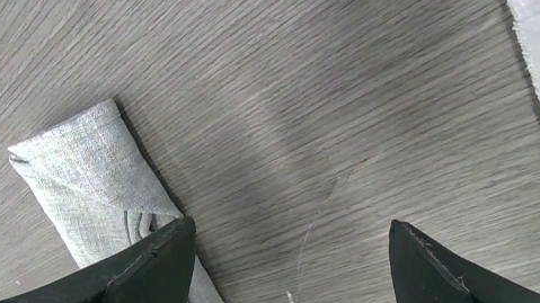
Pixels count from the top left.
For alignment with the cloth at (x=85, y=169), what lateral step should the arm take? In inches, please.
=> 4.3 inches left
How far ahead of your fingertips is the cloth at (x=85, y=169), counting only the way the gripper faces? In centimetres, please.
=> 7.0 centimetres
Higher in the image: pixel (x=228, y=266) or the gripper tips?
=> the gripper tips
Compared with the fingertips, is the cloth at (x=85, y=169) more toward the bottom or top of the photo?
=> top
